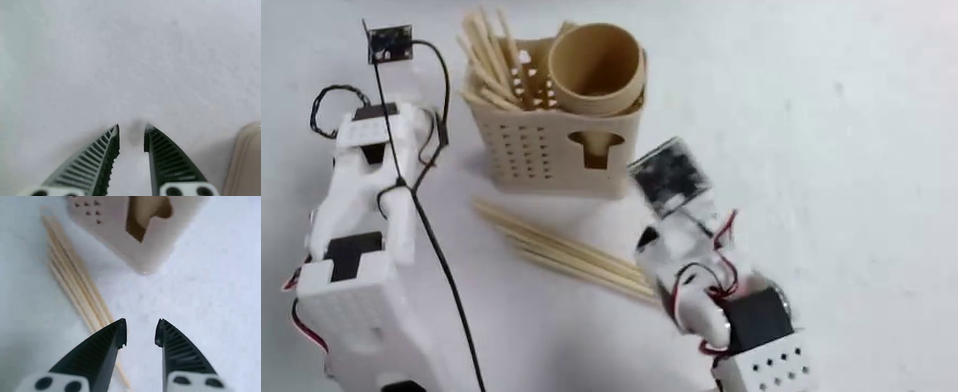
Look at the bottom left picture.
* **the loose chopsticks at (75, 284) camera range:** 9 inches
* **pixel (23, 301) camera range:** 9 inches
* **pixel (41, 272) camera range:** 9 inches
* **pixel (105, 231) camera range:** 9 inches
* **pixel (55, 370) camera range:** 3 inches
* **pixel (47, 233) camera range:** 10 inches
